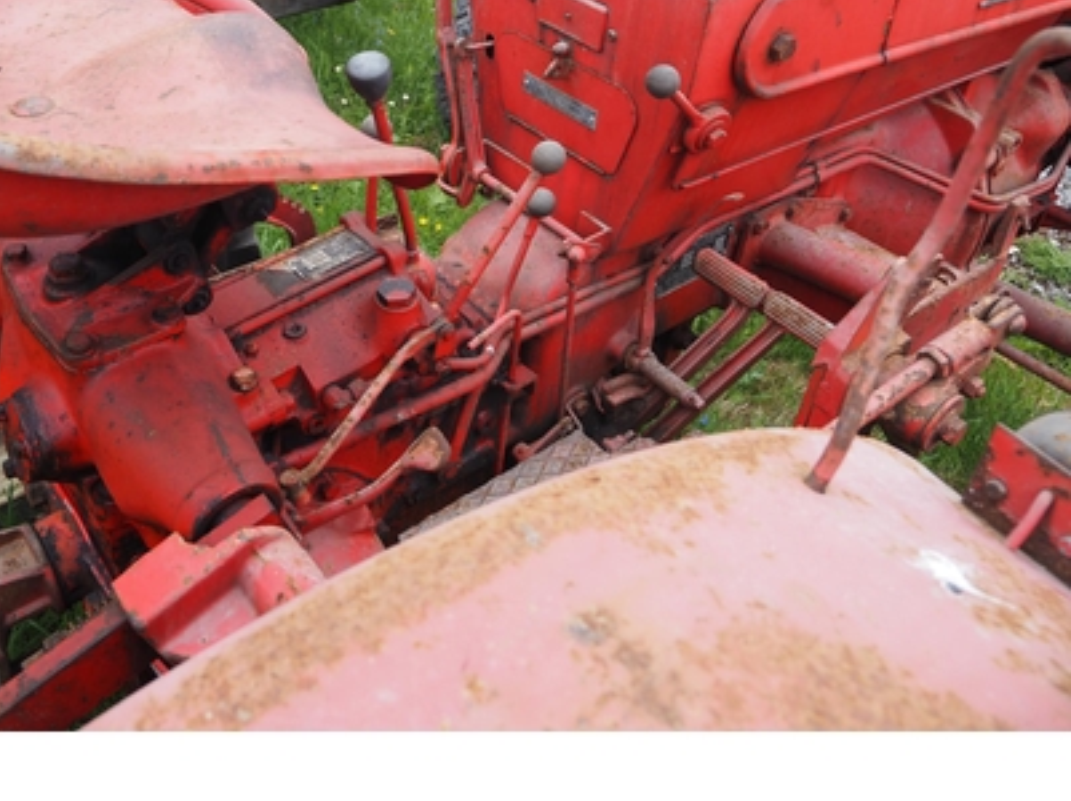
**Along the viewing direction, how far away is the control lever at (375, 94) (metres)? Return JSON.**
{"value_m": 1.48}

